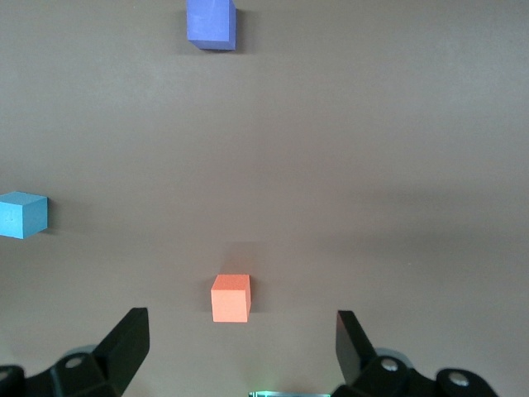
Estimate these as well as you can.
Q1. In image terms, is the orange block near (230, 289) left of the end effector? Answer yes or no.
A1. Yes

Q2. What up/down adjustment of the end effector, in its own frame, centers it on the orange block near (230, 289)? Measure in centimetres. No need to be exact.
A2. down 14

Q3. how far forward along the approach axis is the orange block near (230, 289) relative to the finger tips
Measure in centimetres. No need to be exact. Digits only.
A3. 38

